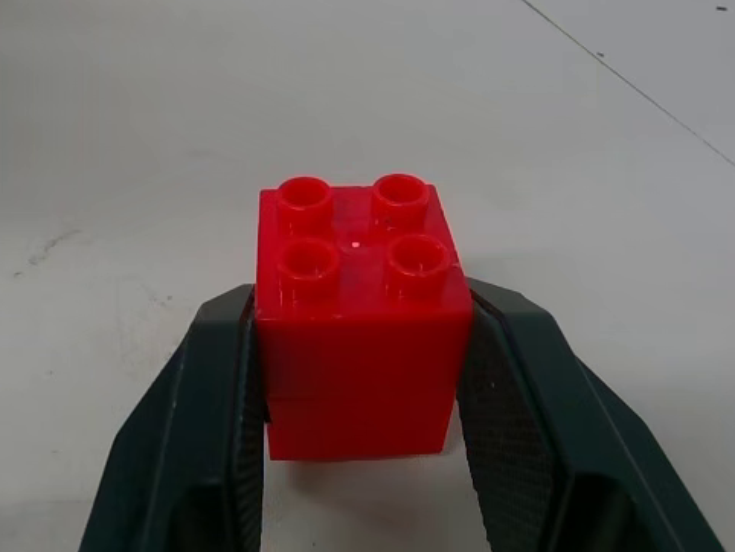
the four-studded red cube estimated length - 4.3 cm.
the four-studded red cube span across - 2.7 cm.
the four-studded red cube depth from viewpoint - 7.8 cm.
